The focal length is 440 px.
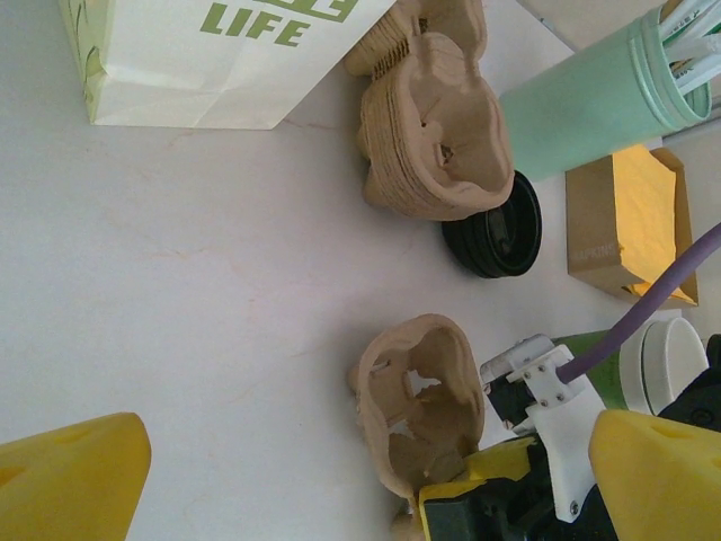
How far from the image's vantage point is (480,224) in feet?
1.13

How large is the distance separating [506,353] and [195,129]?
0.22m

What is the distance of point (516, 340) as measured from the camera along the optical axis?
0.42 m

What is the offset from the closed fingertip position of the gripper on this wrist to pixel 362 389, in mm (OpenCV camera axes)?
(-1, 34, 163)

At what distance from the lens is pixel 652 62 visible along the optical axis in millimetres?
345

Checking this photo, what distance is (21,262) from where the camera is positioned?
21.0 cm

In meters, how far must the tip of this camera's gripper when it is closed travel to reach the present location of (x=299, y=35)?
0.18

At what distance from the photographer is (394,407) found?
31.7 centimetres

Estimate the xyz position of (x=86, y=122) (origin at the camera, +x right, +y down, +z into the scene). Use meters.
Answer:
(-0.148, -0.079, 0.236)

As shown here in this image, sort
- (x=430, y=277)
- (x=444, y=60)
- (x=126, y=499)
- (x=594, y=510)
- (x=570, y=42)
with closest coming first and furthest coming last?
(x=126, y=499) → (x=594, y=510) → (x=444, y=60) → (x=430, y=277) → (x=570, y=42)

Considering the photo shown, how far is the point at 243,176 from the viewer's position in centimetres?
28.5

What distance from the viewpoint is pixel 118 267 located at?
0.23m

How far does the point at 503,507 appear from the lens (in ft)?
0.69

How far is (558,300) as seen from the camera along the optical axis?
474 millimetres

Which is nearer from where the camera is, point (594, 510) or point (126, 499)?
point (126, 499)

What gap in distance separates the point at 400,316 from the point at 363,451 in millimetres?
101

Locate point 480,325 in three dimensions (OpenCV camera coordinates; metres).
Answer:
(0.106, 0.049, 0.393)

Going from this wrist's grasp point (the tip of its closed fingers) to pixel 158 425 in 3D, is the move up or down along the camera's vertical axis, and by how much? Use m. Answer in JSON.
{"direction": "down", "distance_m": 0.047}

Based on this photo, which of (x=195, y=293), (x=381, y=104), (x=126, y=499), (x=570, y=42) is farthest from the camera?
(x=570, y=42)

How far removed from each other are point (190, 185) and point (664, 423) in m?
0.25

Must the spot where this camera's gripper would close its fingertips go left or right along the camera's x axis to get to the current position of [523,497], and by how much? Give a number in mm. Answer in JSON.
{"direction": "right", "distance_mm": 78}

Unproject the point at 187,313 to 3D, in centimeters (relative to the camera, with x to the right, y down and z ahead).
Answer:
(-9.8, 2.5, 25.0)

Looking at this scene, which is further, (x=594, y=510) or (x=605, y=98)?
(x=605, y=98)

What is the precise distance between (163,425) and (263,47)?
0.20 meters

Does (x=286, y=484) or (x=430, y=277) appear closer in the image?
(x=286, y=484)

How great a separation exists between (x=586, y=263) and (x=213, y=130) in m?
0.40

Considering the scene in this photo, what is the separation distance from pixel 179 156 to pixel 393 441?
232 millimetres
